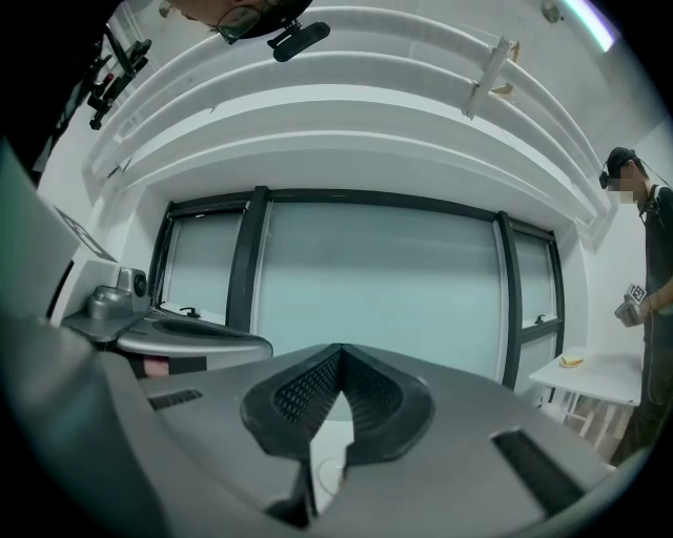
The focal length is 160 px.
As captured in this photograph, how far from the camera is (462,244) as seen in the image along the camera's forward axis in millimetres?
862

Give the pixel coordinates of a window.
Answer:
[379,284]

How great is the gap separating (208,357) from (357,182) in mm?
911

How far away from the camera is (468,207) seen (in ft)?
2.792

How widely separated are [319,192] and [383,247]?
0.483m

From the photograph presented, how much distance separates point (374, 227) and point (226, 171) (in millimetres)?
895

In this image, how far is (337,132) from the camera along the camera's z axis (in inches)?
24.80

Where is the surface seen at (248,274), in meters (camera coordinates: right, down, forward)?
(-0.467, 0.036, 0.751)

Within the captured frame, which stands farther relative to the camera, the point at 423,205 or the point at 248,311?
the point at 423,205

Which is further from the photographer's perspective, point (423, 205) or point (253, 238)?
point (423, 205)

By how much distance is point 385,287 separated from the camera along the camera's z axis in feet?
2.684

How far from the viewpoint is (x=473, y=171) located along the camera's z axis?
22.67 inches

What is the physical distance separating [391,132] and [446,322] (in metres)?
1.048

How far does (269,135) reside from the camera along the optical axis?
647 mm

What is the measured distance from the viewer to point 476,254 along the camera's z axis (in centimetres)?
84.8

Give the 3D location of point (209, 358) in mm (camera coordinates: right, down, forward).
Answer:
(-78, 54, 72)

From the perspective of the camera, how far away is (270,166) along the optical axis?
68.8 cm
